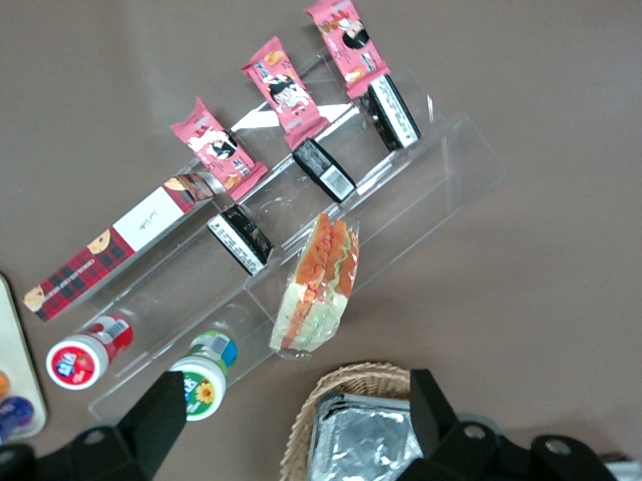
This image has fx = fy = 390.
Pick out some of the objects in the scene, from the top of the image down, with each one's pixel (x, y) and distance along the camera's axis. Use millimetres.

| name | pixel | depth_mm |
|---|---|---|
| pink snack packet | [347, 40] | 454 |
| pink snack packet | [271, 69] | 455 |
| small black box | [393, 121] | 394 |
| pink snack packet | [231, 165] | 475 |
| small black box | [319, 165] | 399 |
| red plaid cookie box | [151, 217] | 436 |
| small black box | [243, 238] | 412 |
| wrapped sandwich | [314, 301] | 308 |
| white tray | [15, 360] | 575 |
| white plastic bottle | [209, 360] | 360 |
| white plastic bottle | [78, 361] | 400 |
| wicker basket | [389, 381] | 568 |
| silver foil pouch | [355, 438] | 537 |

